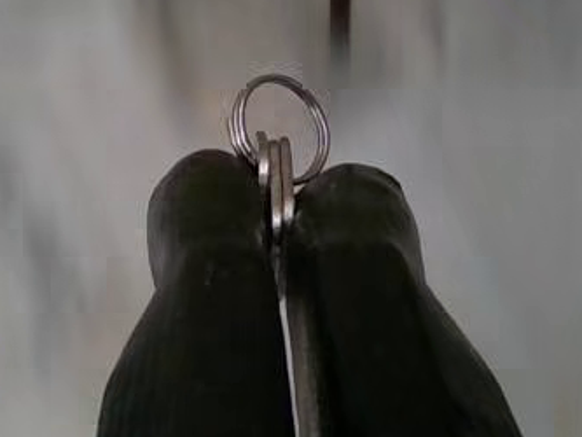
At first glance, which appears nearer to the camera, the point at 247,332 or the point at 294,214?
the point at 247,332

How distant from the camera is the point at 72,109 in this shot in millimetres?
742

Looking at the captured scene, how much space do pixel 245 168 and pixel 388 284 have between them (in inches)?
1.32

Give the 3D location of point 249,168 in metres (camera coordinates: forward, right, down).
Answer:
(0.096, -0.006, -0.007)

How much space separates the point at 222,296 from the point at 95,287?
659 mm

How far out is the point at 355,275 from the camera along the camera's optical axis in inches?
2.75

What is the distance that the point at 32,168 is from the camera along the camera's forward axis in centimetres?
73.1

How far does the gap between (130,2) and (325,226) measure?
74.4 cm

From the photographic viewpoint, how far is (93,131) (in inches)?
28.92

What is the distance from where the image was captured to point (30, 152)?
735 mm

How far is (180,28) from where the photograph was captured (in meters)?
0.750

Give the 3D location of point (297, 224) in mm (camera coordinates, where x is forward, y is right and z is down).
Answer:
(87, 1, 1)

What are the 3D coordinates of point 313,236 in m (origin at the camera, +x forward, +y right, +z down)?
(0.079, 0.002, 0.002)

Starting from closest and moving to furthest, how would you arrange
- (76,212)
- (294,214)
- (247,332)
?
(247,332) < (294,214) < (76,212)

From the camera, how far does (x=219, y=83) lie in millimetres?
736

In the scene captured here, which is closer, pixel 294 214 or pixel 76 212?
pixel 294 214

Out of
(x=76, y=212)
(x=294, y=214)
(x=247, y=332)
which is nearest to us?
(x=247, y=332)

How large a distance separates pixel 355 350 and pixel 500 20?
30.33 inches

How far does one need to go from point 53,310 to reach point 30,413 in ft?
0.330

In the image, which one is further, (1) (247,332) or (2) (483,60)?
(2) (483,60)

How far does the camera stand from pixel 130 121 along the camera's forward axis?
0.733 metres

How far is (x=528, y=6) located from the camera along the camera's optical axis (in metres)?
0.774

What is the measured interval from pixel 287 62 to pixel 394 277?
27.18 inches
